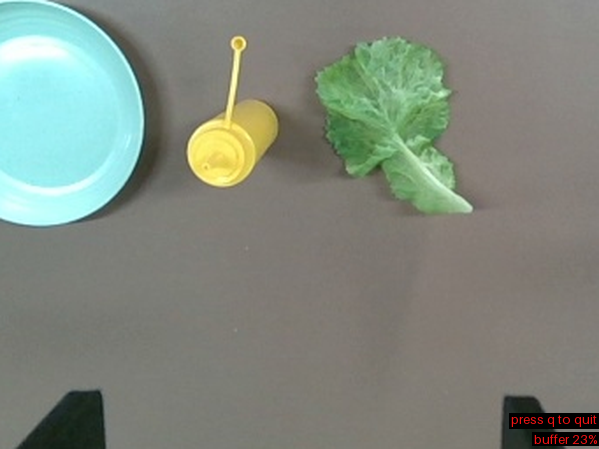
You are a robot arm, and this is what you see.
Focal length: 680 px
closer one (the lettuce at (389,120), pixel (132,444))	the lettuce at (389,120)
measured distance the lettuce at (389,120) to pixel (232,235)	182 millimetres
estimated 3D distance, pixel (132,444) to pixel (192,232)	233 millimetres
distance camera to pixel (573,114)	584 millimetres
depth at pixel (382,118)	580 millimetres
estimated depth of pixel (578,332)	640 millimetres
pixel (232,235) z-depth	643 millimetres
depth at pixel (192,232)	645 millimetres
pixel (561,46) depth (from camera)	569 millimetres
